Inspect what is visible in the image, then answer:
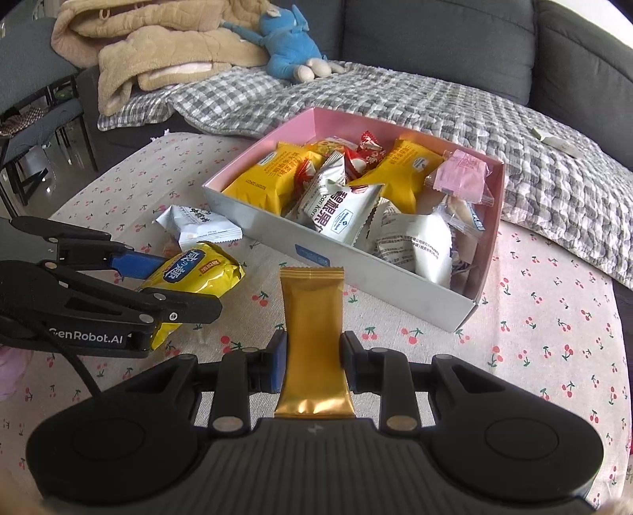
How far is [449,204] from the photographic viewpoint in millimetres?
224

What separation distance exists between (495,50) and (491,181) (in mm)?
603

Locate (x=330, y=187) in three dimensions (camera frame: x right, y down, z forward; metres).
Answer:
(0.014, -0.066, 0.230)

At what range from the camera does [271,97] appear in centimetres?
45.5

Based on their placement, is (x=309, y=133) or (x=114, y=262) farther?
(x=309, y=133)

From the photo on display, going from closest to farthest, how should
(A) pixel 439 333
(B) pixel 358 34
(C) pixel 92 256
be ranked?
1. (C) pixel 92 256
2. (A) pixel 439 333
3. (B) pixel 358 34

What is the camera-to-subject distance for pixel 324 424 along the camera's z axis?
0.057 m

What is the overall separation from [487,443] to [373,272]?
0.544 feet

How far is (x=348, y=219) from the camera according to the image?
231mm

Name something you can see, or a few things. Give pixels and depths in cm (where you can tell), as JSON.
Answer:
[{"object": "gold snack bar", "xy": [313, 317]}, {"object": "chip packet", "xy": [194, 273], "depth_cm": 18.0}]

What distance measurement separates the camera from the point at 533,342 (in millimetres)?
192

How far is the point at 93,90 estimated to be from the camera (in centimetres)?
61.1

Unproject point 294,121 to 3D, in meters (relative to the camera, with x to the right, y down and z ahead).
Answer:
(-0.025, -0.183, 0.335)

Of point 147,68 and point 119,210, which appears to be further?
point 147,68

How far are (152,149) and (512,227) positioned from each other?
0.579 m

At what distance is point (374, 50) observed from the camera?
0.646 meters

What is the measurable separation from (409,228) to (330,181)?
3.09 inches

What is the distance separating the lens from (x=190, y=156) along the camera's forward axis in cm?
41.3
